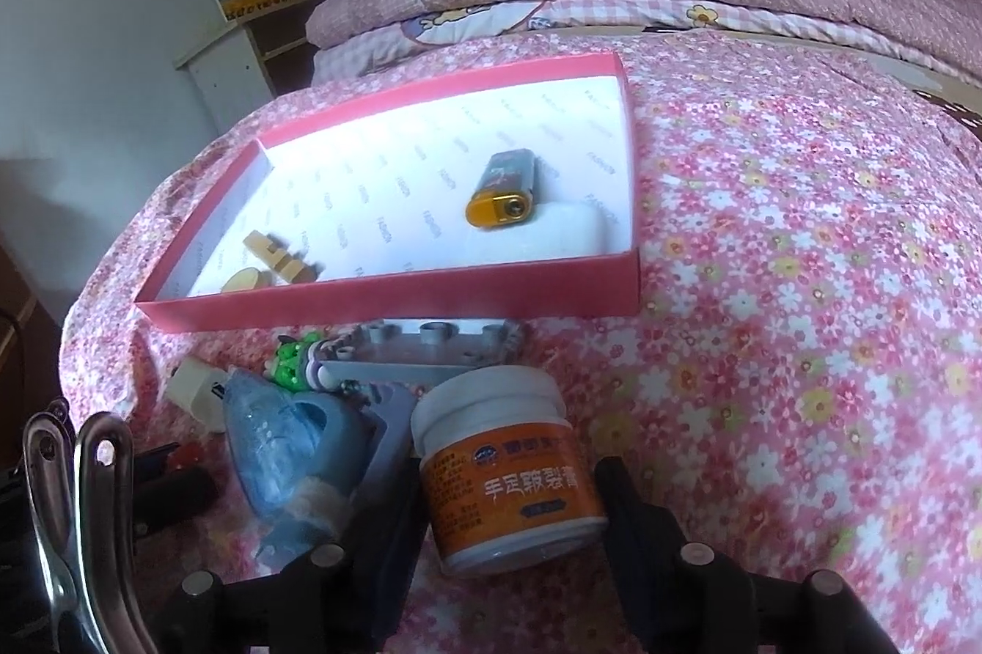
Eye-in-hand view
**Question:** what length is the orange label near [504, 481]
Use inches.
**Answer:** I'd put the orange label near [504, 481] at 1.4 inches.

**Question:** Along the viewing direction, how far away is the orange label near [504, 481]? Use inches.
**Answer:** About 3.6 inches.

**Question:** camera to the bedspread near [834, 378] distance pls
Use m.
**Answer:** About 0.124 meters.

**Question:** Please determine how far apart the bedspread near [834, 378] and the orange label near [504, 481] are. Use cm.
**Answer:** I'd say 11.6 centimeters.

